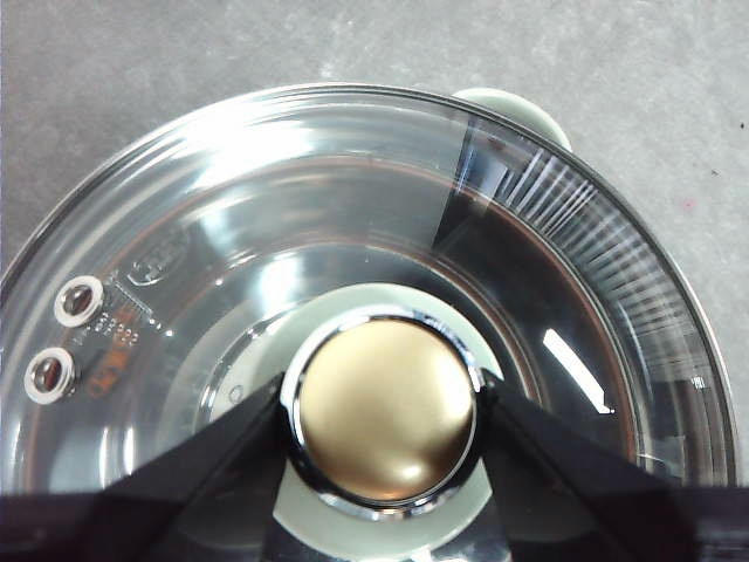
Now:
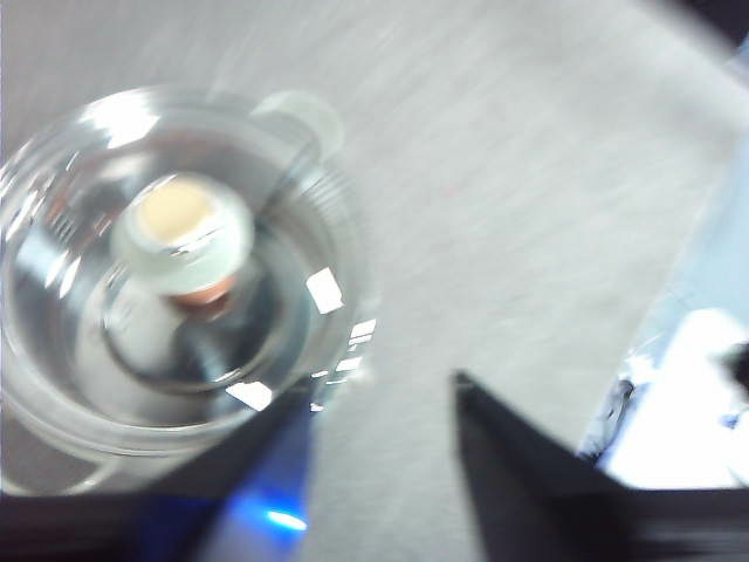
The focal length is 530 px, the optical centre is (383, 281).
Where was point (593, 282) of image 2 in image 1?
out of view
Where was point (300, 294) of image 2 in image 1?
hidden
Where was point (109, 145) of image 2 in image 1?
[204, 187]
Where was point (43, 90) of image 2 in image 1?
[95, 66]
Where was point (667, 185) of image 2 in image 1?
out of view
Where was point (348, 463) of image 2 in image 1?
out of view
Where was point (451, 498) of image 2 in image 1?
out of view
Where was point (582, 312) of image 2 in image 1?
out of view
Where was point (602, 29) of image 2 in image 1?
out of view
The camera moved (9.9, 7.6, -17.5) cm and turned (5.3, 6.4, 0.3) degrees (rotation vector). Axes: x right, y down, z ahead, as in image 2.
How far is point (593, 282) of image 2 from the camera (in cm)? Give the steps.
Same point in image 1: out of view, so can't triangulate
Depth by eye ≈ 57.5 cm
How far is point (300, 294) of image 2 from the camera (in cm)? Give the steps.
Same point in image 1: hidden, so can't triangulate
Depth by eye ≈ 44.8 cm
